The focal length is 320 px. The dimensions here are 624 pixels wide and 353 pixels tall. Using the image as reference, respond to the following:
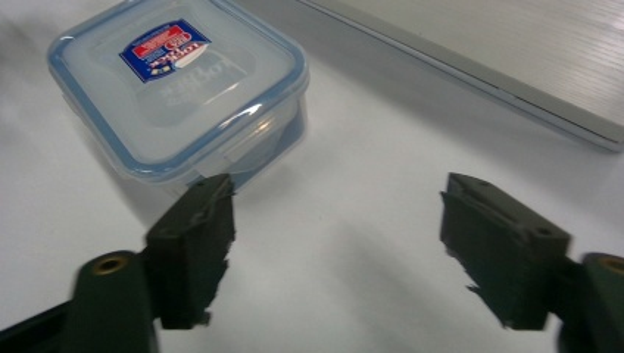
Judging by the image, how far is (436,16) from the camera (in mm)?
201

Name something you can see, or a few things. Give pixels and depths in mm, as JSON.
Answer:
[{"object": "container", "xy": [177, 88], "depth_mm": 140}]

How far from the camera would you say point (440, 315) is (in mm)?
130

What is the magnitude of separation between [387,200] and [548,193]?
0.248 ft

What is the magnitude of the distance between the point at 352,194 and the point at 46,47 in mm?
267

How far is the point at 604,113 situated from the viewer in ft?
0.497

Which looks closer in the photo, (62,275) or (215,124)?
(215,124)

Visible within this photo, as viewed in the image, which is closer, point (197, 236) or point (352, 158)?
point (197, 236)

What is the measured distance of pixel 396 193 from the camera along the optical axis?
159 mm

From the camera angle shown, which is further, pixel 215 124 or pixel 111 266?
pixel 215 124

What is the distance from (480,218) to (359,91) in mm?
132

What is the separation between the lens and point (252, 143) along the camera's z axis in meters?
0.137

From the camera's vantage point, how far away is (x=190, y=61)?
5.80 inches

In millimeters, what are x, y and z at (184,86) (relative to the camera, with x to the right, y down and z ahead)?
(-56, -40, 140)

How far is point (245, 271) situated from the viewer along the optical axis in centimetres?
14.7

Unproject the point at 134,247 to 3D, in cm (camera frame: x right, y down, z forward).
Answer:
(-8.8, 3.6, 15.8)

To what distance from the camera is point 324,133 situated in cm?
18.2

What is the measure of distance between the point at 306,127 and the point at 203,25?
0.074 m
